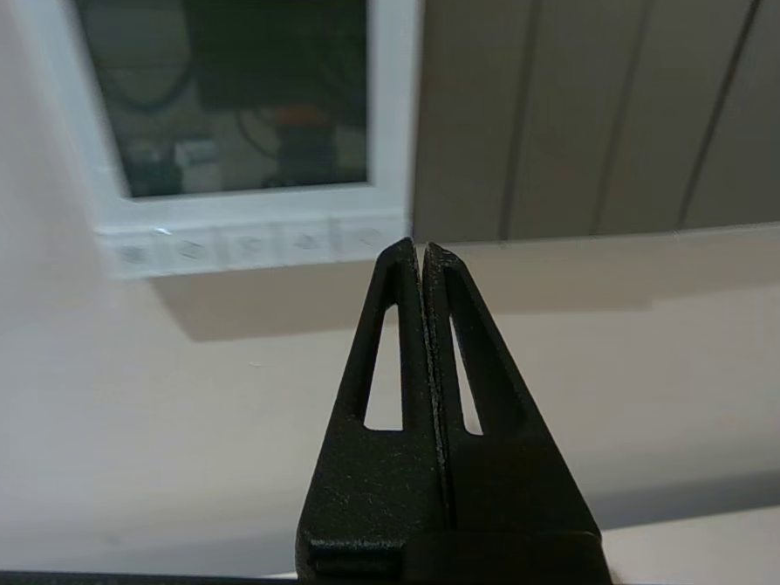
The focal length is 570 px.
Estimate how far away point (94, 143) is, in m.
0.139
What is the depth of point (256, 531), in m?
0.289
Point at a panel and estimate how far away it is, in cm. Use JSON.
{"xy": [224, 217], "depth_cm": 15.8}
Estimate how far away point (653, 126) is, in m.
0.159
